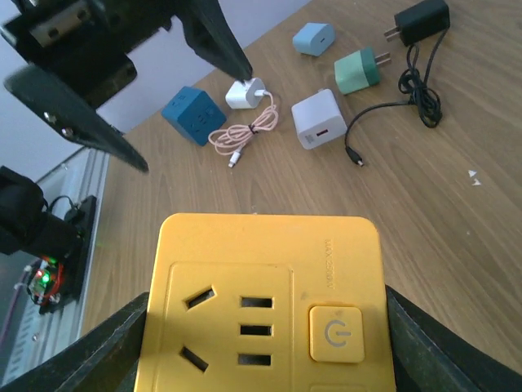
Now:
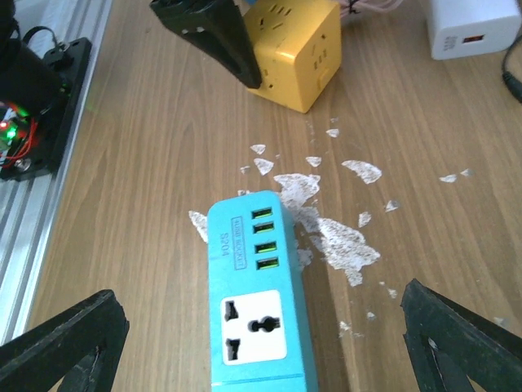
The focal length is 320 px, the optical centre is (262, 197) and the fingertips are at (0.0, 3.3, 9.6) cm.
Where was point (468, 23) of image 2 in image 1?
[313, 125]
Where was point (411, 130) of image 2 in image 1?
[300, 200]
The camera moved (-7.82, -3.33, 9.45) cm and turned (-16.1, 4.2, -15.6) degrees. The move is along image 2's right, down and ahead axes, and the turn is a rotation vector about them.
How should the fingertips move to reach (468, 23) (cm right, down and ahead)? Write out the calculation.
Same point in image 1: (313, 125)
Lens distortion: small
Without the rotation = (313, 125) rotated by (16.1, -4.2, 15.6) degrees = (325, 40)
Disparity in x = 325 - 468 = -143 px
Pixels from centre = 325 - 262 = 63 px
Depth = (focal length * move right - pixels from centre * move ahead) / disparity = (320 * (-7.82) - 63 * 9.45) / (-143) = (-2502.4 - 595.35) / (-143) = -3097.75 / (-143) = 21.7 cm
Right of the camera: about 14.2 cm
Down from the camera: about -11.9 cm
From the fingertips = (right, down, depth) - fingertips = (14.2, -11.9, 21.7) - (0.0, 3.3, 9.6) = (14.2, -15.2, 12.1) cm
Would closing now pinch that exact spot? no
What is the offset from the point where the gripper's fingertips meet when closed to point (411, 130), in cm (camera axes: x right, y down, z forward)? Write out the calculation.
Same point in image 1: (300, 200)
Lens distortion: small
Without the rotation = (300, 200) rotated by (16.1, -4.2, 15.6) degrees = (288, 117)
Disparity in x = 288 - 411 = -123 px
Pixels from centre = 288 - 262 = 26 px
Depth = (focal length * move right - pixels from centre * move ahead) / disparity = (320 * (-7.82) - 26 * 9.45) / (-123) = (-2502.4 - 245.7) / (-123) = -2748.1 / (-123) = 22.3 cm
Right of the camera = (x - centre x) * depth / focal length = (411 - 262) * 22.3 / 320 = 10.4 cm
Down from the camera = (y - centre y) * depth / focal length = (130 - 197) * 22.3 / 320 = -4.7 cm
From the fingertips = (right, down, depth) - fingertips = (10.4, -4.7, 22.3) - (0.0, 3.3, 9.6) = (10.4, -8.0, 12.7) cm
Would closing now pinch that exact spot? no
